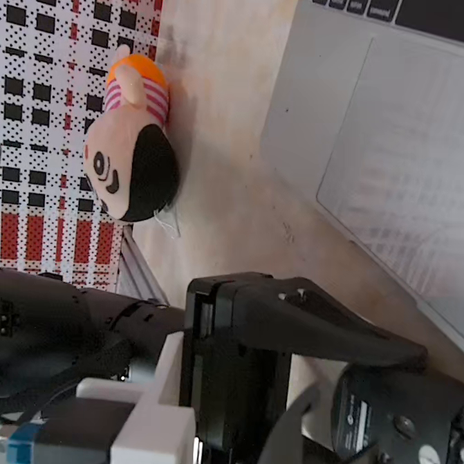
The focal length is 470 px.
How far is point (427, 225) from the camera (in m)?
0.200
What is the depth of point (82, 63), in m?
0.642
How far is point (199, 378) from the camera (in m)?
0.214
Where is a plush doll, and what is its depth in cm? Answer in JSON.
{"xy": [131, 169], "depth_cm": 47.0}
